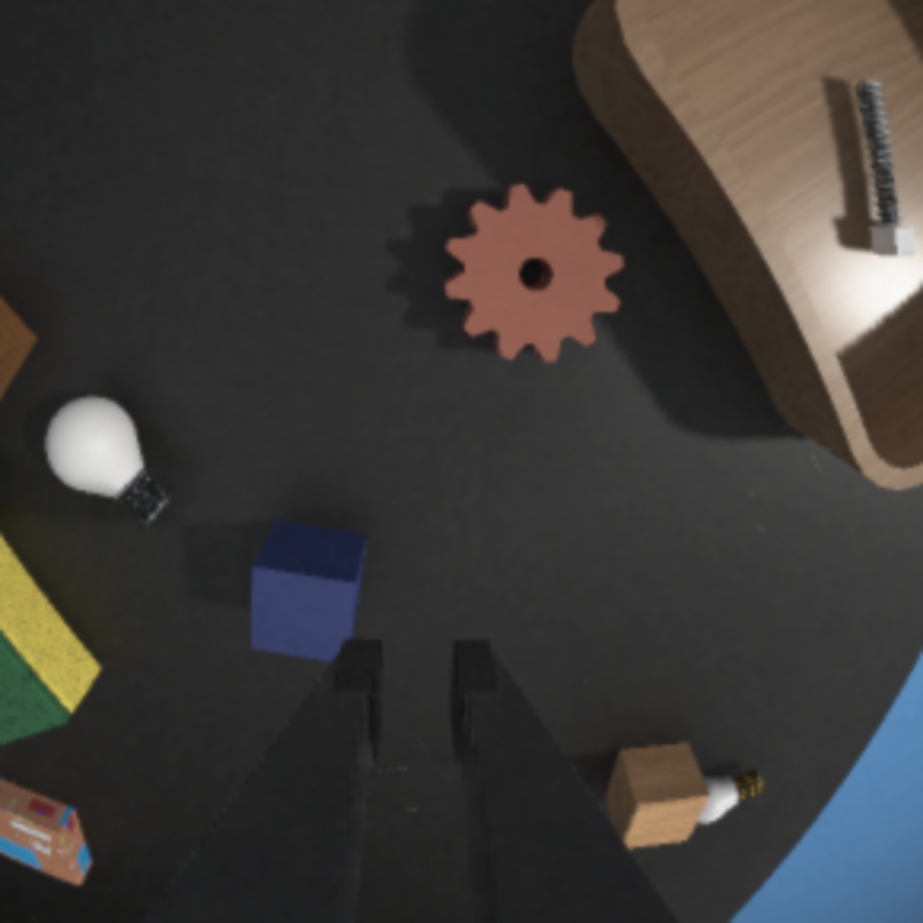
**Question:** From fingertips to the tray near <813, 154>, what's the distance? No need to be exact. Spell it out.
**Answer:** Nineteen centimetres

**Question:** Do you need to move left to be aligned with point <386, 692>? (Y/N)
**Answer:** Y

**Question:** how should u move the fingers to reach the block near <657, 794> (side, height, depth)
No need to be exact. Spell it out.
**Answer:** Right by ten centimetres, down by eleven centimetres, forward by eight centimetres

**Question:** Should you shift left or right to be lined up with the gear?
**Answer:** Right

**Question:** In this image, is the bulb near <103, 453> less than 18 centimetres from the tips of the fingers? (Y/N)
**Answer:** Y

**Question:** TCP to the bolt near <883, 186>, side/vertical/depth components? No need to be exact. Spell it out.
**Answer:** Right by fifteen centimetres, up by thirteen centimetres, forward by five centimetres

